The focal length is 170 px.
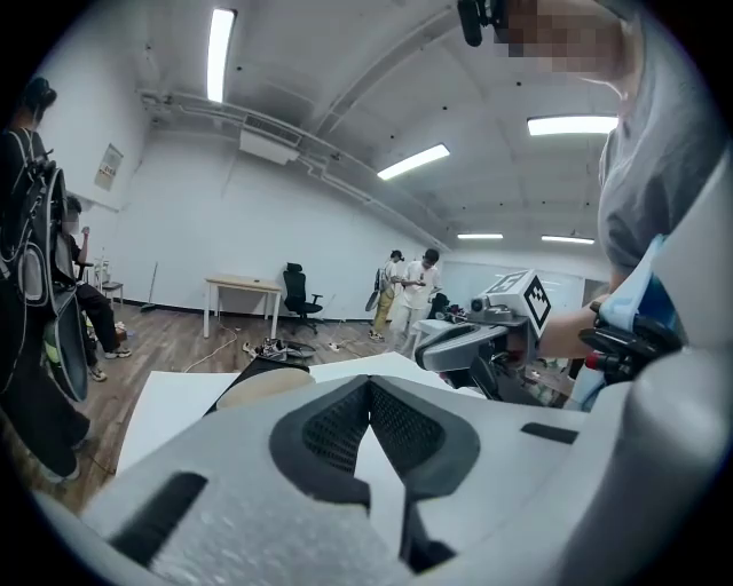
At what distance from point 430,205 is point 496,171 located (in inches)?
91.71

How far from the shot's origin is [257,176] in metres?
2.46

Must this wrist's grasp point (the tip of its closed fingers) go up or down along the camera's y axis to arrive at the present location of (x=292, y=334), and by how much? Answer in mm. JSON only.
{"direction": "down", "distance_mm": 665}

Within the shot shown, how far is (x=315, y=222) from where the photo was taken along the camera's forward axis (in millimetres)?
3261

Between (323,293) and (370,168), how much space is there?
100.47 inches

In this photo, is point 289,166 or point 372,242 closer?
point 289,166

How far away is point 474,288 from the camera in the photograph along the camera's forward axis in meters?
4.89

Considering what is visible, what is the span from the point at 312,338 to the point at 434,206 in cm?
479.9

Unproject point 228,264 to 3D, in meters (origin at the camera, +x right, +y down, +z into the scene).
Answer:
(-2.347, -0.432, 2.486)

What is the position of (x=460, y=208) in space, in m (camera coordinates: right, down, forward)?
(2.691, -2.328, 4.330)

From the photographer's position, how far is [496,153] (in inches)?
80.67

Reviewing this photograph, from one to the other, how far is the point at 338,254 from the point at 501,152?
143.13 inches

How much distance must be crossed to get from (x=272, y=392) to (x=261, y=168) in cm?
369.2

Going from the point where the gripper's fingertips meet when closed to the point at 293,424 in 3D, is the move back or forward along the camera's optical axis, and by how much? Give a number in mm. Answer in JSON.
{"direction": "back", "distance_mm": 59}

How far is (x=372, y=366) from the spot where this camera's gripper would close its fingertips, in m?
0.57

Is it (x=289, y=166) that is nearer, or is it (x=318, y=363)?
(x=318, y=363)

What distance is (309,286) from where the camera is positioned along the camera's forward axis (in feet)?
11.29

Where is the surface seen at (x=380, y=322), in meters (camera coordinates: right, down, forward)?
(0.285, 0.638, 3.414)

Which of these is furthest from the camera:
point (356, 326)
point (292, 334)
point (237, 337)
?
point (356, 326)

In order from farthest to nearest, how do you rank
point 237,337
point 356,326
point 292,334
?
point 356,326 → point 292,334 → point 237,337

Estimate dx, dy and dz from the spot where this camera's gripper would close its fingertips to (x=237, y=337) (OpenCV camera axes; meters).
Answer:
(-1.779, 0.592, 1.918)

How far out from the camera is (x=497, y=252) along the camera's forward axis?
14.628ft

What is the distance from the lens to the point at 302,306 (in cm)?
285.1

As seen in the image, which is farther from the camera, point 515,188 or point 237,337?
point 515,188

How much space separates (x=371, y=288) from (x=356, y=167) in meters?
2.87

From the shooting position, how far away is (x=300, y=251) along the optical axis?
126.09 inches

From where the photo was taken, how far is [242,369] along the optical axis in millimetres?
1433
